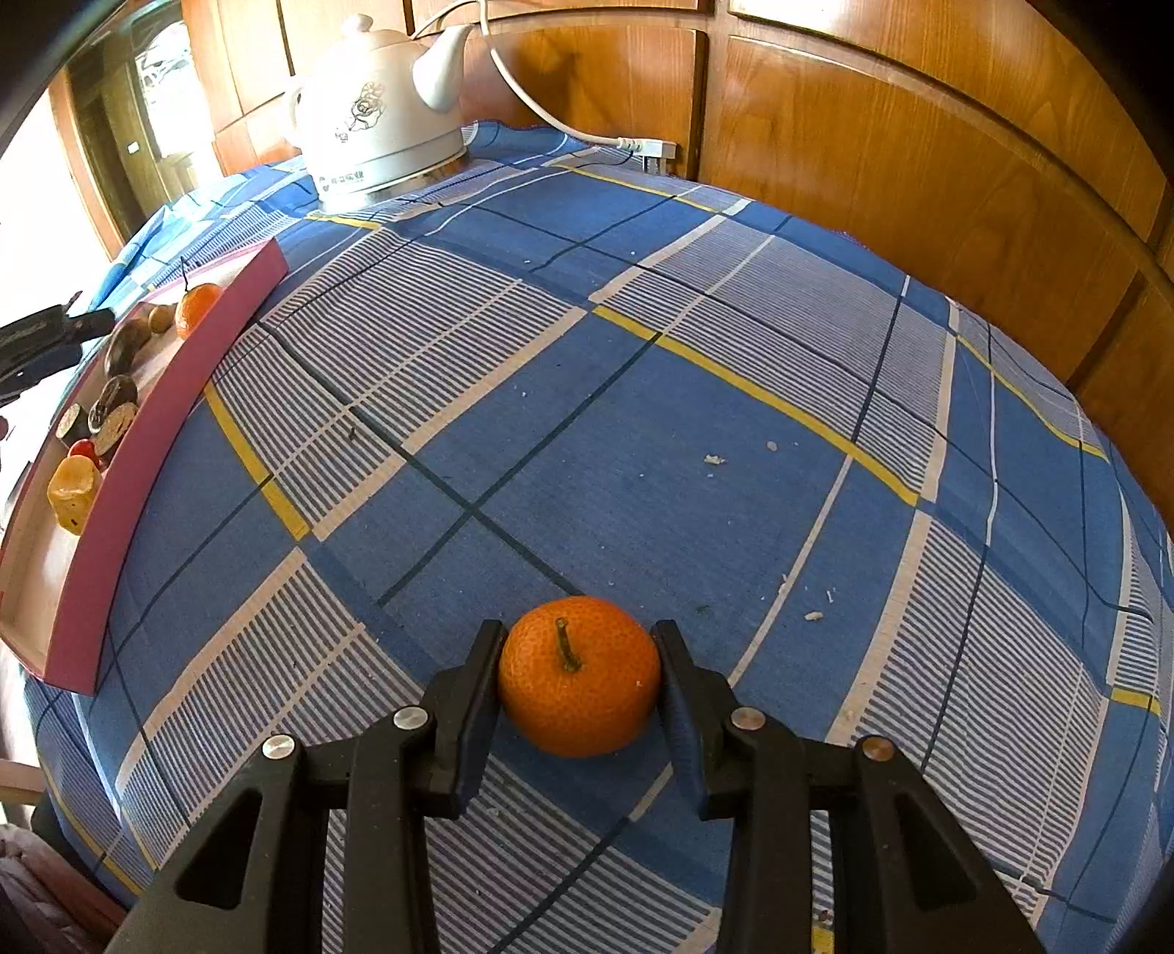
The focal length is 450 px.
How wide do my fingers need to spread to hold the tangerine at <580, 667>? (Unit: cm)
3.6 centimetres
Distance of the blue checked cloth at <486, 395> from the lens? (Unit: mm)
168 millimetres
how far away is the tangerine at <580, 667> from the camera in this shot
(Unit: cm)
9.1 centimetres
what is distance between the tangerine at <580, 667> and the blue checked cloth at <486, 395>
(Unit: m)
0.115 metres
